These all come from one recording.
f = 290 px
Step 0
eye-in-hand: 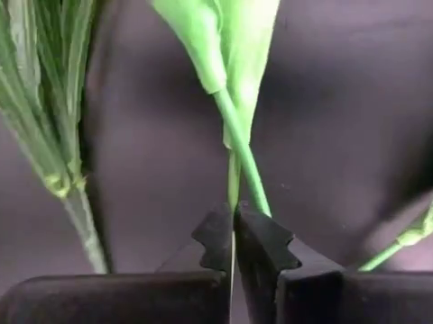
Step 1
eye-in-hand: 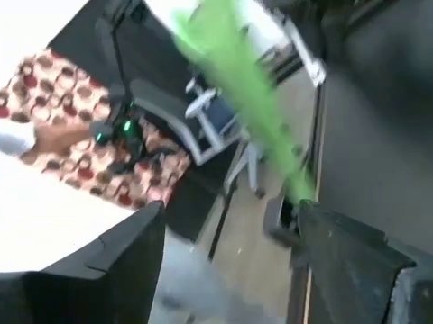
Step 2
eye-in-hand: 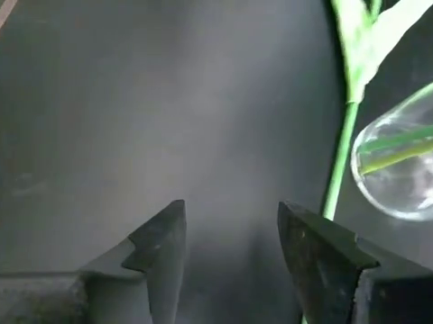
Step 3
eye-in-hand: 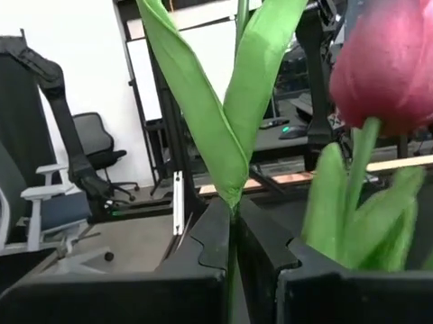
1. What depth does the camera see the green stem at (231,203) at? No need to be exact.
10 cm.
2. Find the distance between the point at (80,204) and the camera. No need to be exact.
182 cm.
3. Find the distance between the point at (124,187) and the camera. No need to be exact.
378 cm.
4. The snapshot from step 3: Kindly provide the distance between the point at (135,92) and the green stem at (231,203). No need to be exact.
348 cm.
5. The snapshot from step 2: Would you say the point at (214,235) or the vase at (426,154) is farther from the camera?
The point at (214,235).
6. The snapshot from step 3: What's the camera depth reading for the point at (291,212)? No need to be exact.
63 cm.
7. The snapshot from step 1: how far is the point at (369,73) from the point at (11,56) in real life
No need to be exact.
288 cm.
